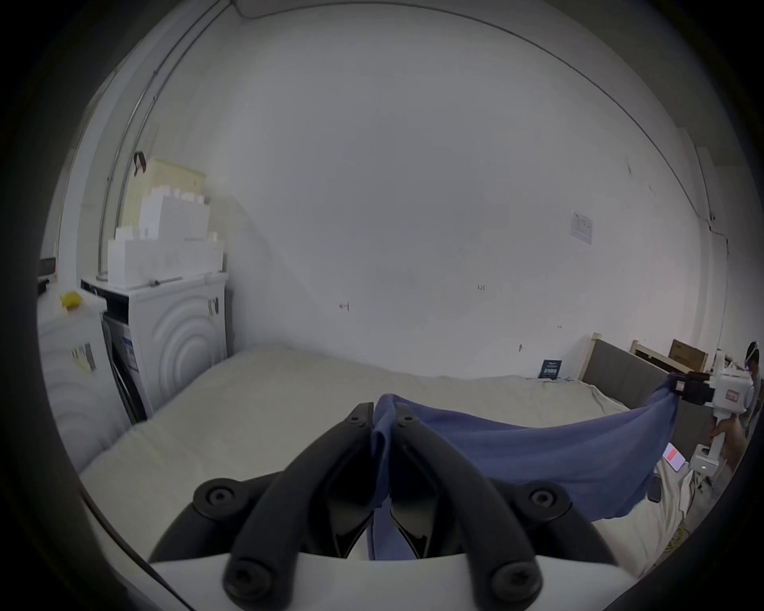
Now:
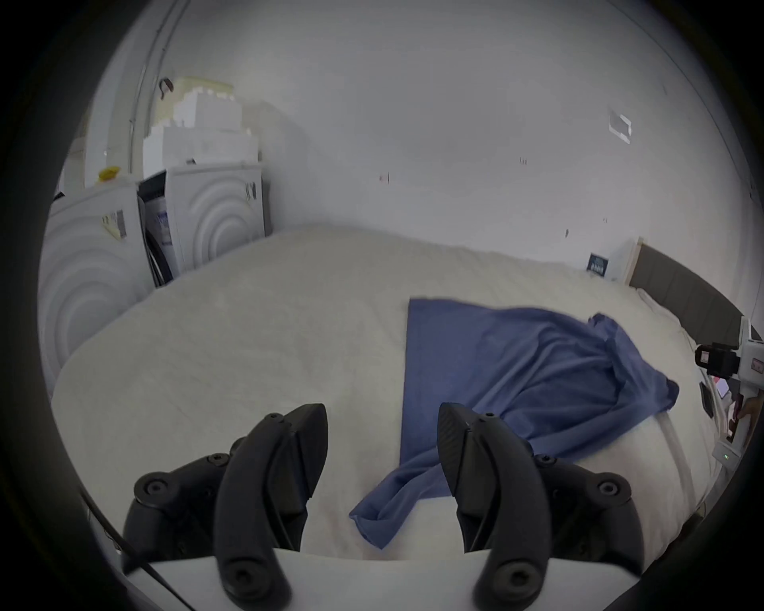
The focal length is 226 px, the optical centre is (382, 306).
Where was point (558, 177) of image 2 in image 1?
[515, 296]
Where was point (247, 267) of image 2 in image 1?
[213, 421]
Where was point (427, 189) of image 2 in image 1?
[384, 319]
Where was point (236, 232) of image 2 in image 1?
[198, 351]
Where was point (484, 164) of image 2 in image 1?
[442, 293]
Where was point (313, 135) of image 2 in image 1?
[277, 252]
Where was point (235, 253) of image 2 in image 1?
[199, 391]
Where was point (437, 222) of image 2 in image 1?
[393, 351]
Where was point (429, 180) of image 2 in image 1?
[387, 311]
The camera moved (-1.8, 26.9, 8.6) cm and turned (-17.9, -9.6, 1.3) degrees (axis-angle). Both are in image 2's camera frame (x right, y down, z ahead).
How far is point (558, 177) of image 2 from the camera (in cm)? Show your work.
Match in image 1: (515, 296)
Lens distortion: too large to triangulate
Depth ≈ 76.8 cm
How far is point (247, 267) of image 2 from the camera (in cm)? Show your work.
Match in image 1: (213, 421)
Lens distortion: too large to triangulate
Depth ≈ 53.6 cm
